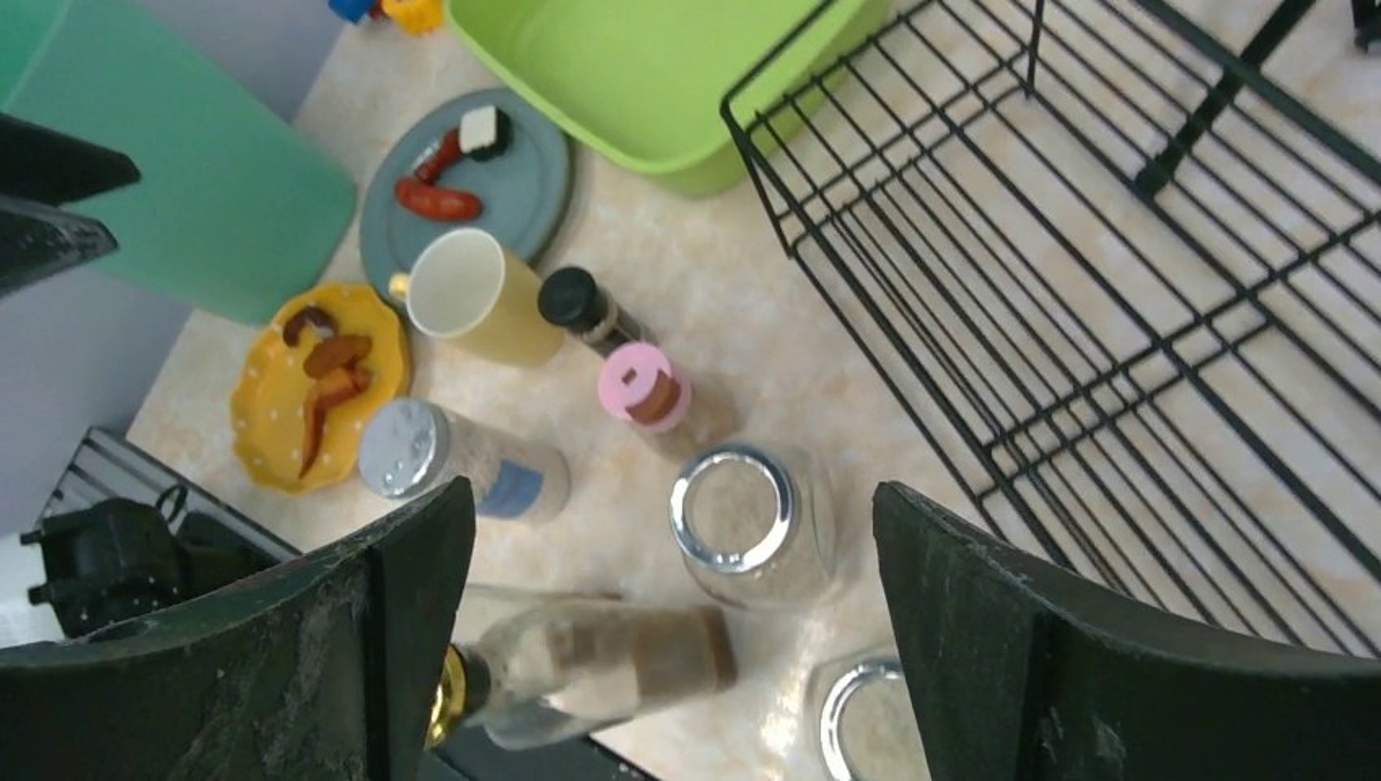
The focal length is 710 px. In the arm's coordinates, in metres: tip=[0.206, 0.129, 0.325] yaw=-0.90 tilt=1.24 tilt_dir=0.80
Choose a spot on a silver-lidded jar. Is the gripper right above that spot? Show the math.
Silver-lidded jar: pixel (749, 492)
Where the gripper would land: (859, 593)
Gap right in the image ≈ -0.040 m
Gap up in the image ≈ 0.046 m
Image right, in the arm's axes = (cos(yaw), sin(yaw)) = (cos(-0.90), sin(-0.90)) = (0.622, -0.783)
Image up, in the arm's axes = (-sin(yaw), cos(yaw)) = (0.783, 0.622)
Move = gap right * image right + gap up * image up = -0.040 * (0.622, -0.783) + 0.046 * (0.783, 0.622) = (0.011, 0.060) m
Target = tip + move = (0.206, 0.129) + (0.011, 0.060) = (0.217, 0.189) m
Distance to move = sqrt(0.011^2 + 0.060^2) = 0.061 m
Lined up (within 0.02 m)? 0.061 >= 0.02, so no
